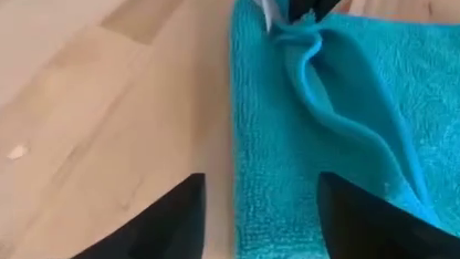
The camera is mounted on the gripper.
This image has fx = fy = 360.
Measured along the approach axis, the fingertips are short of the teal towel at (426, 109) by 8.5 centimeters.
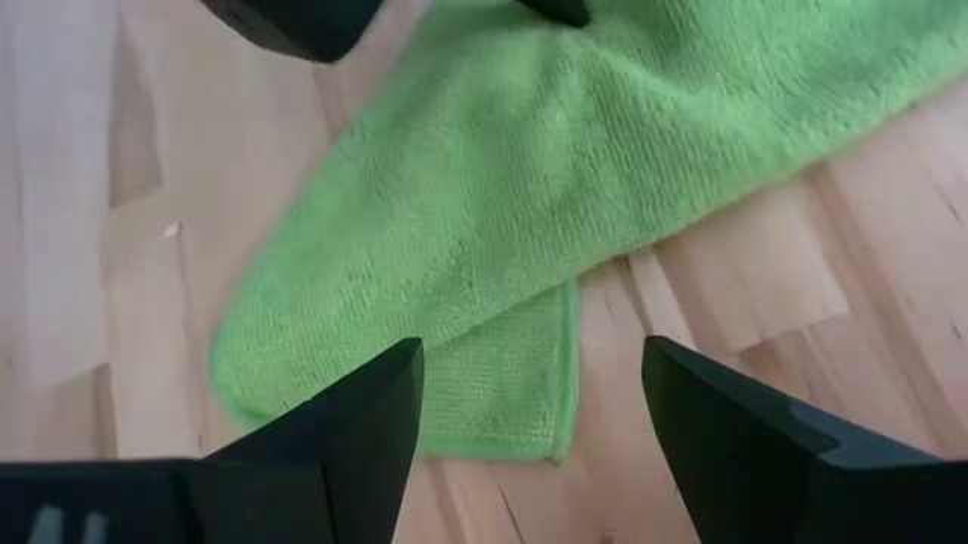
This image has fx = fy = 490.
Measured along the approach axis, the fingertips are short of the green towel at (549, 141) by 8.0 centimeters.
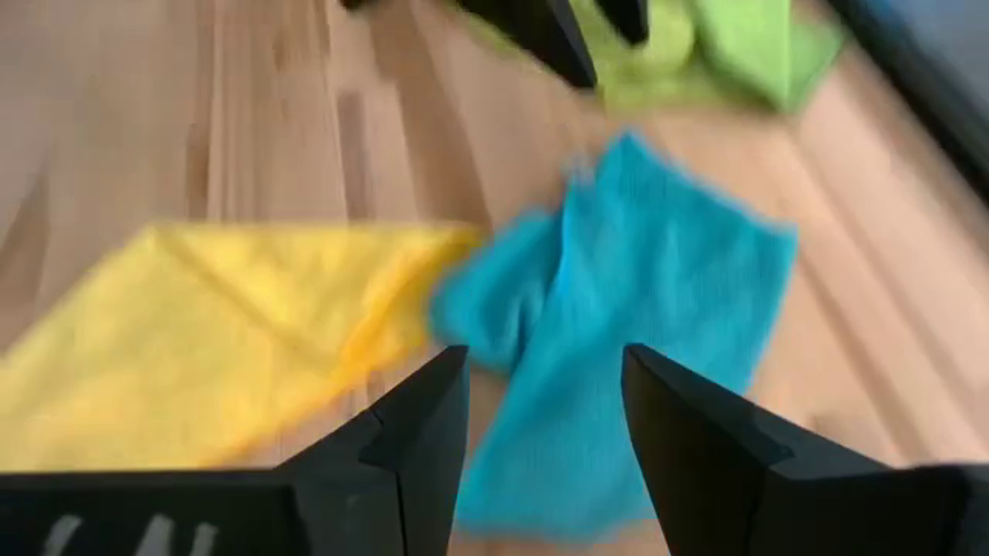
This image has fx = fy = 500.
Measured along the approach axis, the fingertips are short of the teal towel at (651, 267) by 18.4 centimeters.
